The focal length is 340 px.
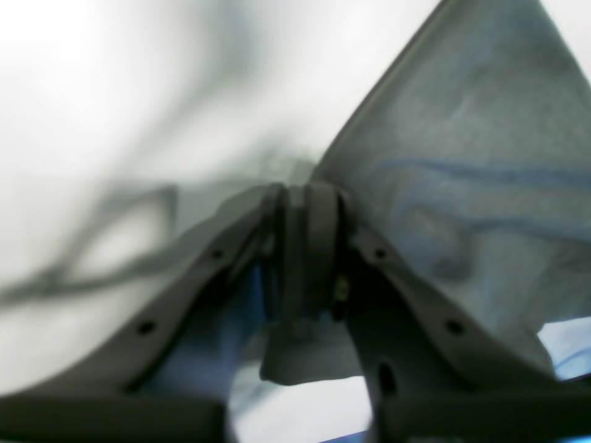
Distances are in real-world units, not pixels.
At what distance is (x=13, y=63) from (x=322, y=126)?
8.8cm

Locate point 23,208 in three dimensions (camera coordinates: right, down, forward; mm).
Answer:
(-83, -4, 103)

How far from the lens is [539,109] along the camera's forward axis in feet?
0.424

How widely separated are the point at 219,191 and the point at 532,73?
0.123m

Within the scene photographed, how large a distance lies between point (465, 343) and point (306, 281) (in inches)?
1.89

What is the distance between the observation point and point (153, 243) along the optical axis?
12.3 centimetres

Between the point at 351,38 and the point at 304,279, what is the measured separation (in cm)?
7.7

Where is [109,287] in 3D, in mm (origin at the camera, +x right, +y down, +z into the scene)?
(-70, 25, 127)

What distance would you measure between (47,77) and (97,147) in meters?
0.021

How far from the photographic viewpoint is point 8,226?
4.12 inches

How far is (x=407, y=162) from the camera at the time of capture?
122 millimetres

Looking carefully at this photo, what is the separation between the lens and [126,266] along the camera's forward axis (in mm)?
125

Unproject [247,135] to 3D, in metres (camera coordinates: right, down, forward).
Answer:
(-0.016, -0.029, 0.113)

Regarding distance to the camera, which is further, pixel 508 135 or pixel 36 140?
pixel 508 135

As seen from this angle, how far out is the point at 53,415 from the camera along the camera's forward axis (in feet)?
0.136

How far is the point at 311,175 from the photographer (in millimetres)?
123

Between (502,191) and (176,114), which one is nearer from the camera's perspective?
(176,114)

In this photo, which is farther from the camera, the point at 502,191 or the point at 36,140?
the point at 502,191

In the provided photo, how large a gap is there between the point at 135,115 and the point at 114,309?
0.253ft

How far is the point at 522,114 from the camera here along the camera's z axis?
128mm

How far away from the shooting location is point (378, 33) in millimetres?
108
